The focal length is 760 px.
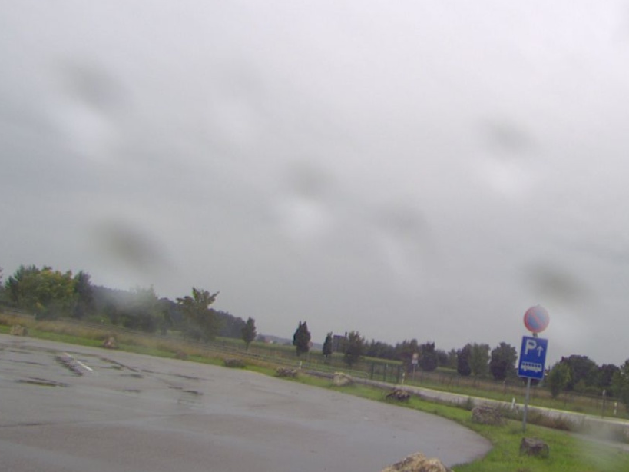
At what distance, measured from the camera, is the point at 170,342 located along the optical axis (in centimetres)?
4769

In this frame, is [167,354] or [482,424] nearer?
[482,424]

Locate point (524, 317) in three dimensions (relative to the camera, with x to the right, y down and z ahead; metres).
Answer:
(4.80, 1.77, 16.74)

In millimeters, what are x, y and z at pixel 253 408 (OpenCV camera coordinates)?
(-1180, 3338, 15267)

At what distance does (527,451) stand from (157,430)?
581cm

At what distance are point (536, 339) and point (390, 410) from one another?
4426 millimetres

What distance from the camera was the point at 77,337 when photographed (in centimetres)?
4891

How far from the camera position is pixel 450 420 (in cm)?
1756

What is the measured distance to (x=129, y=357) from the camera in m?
37.8

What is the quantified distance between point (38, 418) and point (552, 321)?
430 inches

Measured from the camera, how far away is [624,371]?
57.8 metres

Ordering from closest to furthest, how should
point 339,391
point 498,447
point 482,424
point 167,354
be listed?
point 498,447, point 482,424, point 339,391, point 167,354

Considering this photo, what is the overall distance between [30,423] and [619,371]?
5750cm

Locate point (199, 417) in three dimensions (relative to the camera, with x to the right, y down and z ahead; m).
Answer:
(-1.84, 2.87, 12.56)

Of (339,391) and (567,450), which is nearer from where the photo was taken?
(567,450)

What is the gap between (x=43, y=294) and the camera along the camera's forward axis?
82.7 m

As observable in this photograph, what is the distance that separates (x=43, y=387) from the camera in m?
14.2

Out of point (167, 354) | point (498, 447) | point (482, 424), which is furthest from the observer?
point (167, 354)

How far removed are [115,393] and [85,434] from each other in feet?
18.6

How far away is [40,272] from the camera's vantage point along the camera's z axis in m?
84.7

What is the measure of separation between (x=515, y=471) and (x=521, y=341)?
23.0ft

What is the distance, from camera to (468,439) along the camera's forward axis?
1371 centimetres
